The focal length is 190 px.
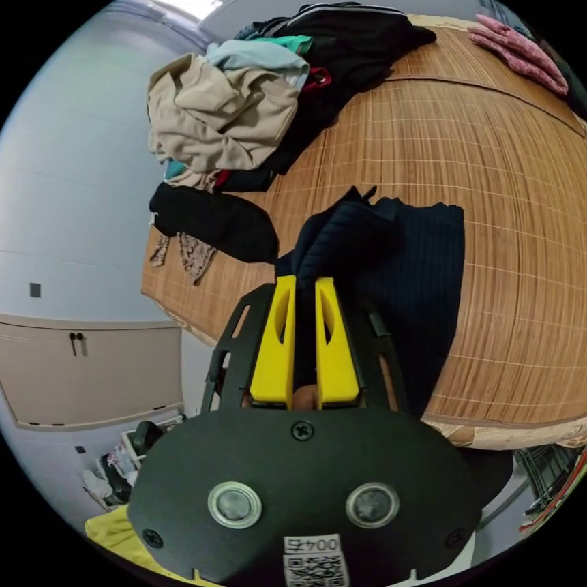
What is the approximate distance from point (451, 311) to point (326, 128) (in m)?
0.498

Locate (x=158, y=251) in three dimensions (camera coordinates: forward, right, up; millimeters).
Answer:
(804, -675, 200)

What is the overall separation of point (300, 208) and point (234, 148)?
0.256 meters

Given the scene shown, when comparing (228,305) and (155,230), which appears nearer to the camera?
(228,305)

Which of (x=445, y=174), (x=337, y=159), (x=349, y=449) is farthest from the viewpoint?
(x=337, y=159)

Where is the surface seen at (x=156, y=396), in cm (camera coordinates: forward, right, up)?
(167.3, -156.8, -117.3)

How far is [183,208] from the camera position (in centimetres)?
53.7

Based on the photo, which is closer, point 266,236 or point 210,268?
point 266,236

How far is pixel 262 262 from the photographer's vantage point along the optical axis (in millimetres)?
442

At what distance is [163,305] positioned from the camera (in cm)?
75.4

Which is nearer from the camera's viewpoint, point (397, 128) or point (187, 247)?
point (397, 128)

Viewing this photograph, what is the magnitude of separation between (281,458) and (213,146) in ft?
2.016

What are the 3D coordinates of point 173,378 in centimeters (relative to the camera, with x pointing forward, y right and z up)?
(183.3, -138.4, -98.0)

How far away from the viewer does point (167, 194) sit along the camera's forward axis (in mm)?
578

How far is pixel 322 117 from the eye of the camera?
34.7cm

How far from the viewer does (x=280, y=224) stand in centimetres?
42.6

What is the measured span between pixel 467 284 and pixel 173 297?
2.939 ft

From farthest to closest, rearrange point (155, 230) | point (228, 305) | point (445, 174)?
point (155, 230) → point (228, 305) → point (445, 174)

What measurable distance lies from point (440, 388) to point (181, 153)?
0.860 m

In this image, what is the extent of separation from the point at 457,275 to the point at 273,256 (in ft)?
1.150

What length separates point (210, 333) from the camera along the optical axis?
1.751ft

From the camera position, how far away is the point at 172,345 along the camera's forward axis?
5.862 feet

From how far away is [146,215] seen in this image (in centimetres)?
124.3
